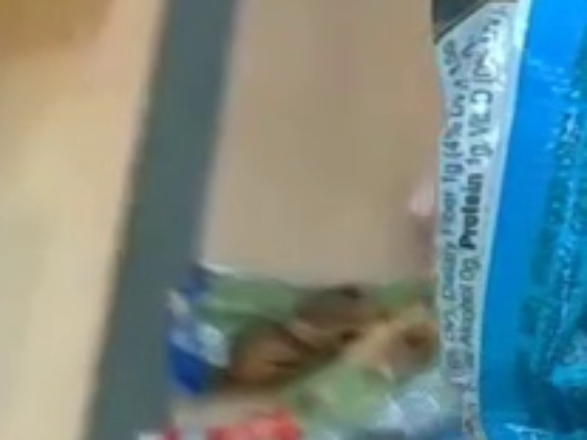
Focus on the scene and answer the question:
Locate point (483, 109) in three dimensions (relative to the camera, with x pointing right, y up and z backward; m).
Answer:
(0.017, 0.010, -0.081)

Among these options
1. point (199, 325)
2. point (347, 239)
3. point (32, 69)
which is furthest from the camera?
point (32, 69)

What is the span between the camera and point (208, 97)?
336 mm

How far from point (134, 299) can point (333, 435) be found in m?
0.088

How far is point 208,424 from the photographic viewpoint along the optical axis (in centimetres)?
27.7

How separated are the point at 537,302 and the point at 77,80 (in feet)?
0.933

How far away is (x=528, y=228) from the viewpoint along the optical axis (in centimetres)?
7.9

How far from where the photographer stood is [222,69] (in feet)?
1.119

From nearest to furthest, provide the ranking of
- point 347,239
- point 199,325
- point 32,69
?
1. point 199,325
2. point 347,239
3. point 32,69

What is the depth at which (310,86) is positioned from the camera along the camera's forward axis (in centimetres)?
33.6

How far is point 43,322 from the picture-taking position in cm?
30.0

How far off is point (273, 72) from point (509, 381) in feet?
0.886

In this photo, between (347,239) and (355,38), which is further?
(355,38)

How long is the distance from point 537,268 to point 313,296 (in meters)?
0.192

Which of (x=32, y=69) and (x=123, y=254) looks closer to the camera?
(x=123, y=254)

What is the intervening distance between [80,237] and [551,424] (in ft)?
0.828

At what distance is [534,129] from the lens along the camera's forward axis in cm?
7.8

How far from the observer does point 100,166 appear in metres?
0.325

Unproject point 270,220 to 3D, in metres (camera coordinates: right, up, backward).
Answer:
(-0.007, 0.000, -0.313)

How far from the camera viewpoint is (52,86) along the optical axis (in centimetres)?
34.0

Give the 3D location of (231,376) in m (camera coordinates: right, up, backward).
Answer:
(-0.018, -0.046, -0.273)

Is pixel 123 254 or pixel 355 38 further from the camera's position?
pixel 355 38
